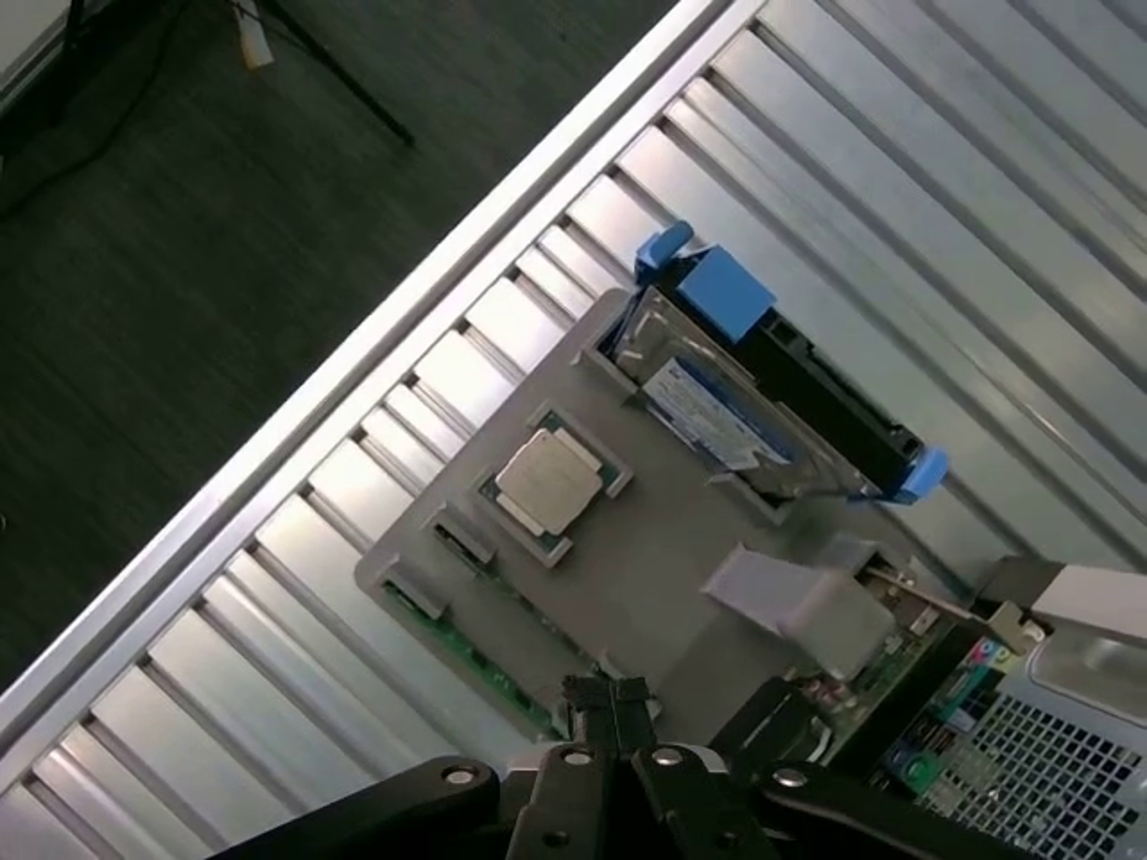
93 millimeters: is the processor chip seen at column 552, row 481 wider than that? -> No.
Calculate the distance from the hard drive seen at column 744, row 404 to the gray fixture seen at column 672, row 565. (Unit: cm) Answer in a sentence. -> The estimated distance from the gray fixture seen at column 672, row 565 to the hard drive seen at column 744, row 404 is 14.3 centimeters.
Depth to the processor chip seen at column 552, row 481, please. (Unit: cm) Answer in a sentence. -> Seen from the camera, the processor chip seen at column 552, row 481 lies at a depth of 35.4 centimeters.
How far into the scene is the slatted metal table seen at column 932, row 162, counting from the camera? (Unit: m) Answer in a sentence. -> Along the camera's viewing axis, the slatted metal table seen at column 932, row 162 is 0.397 meters out.
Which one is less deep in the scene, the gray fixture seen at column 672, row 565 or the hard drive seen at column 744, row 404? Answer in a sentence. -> Of the gray fixture seen at column 672, row 565 and the hard drive seen at column 744, row 404, the shallower in depth is the hard drive.
